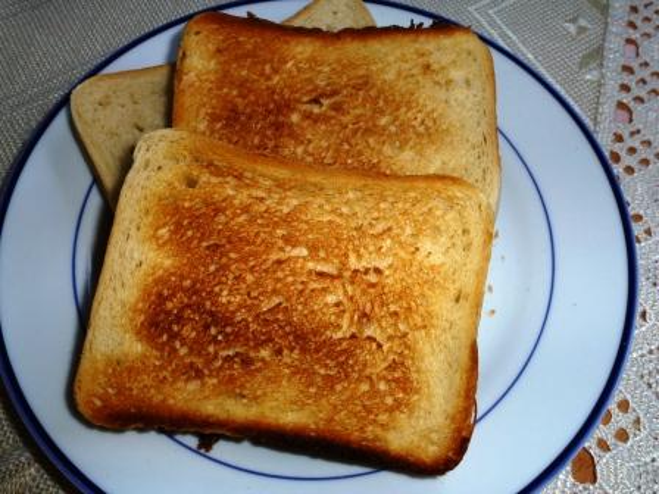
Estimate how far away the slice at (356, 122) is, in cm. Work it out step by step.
Endpoints: (178, 48), (495, 120)
Actual size ~ 12.5 cm
Apparent size = sqrt((495 - 178)**2 + (120 - 48)**2) = 325 px
Focal length ~ 630 px
Distance = focal length * actual size / apparent size = 630 * 12.5 / 325 = 24.2 cm
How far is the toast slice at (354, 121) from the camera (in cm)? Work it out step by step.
Endpoints: (178, 50), (496, 123)
Actual size ~ 12.6 cm
Apparent size = sqrt((496 - 178)**2 + (123 - 50)**2) = 326 px
Distance = focal length * actual size / apparent size = 630 * 12.6 / 326 = 24.3 cm
